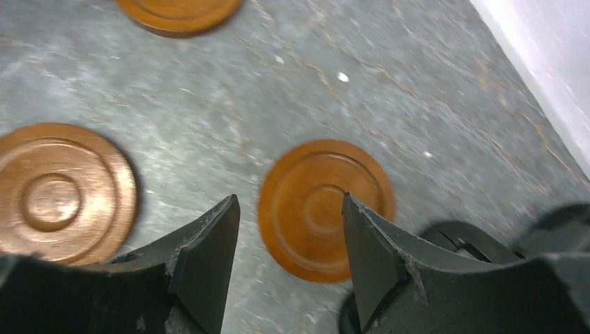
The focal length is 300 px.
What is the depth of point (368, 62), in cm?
25.8
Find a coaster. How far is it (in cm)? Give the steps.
Location: (307, 209)
Endpoints: (279, 264), (364, 152)
Size in pixels = √((364 - 279)² + (264 - 152)²) = 141 px
True size ≈ 11.0 cm
Distance = focal length × true size / size in pixels = 300 × 11.0 / 141 = 23.4 cm
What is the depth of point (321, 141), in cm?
23.7
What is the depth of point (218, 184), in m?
0.231
